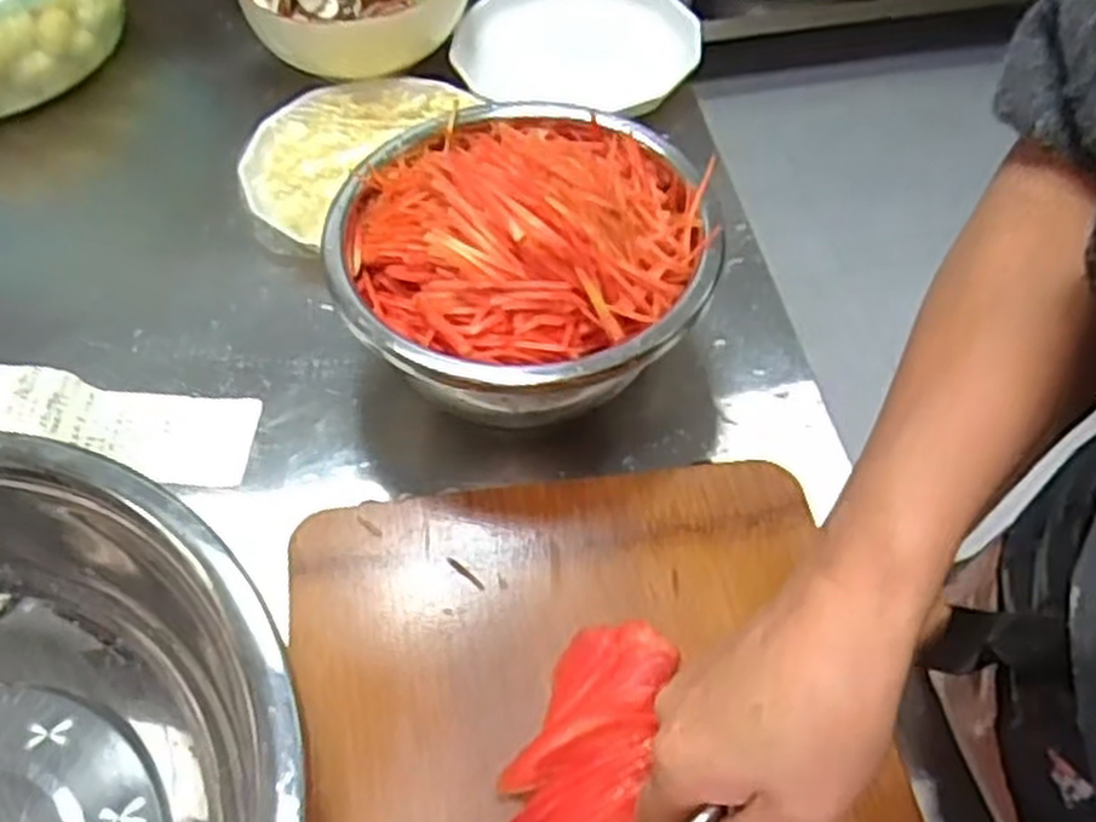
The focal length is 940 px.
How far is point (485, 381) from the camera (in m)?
0.51
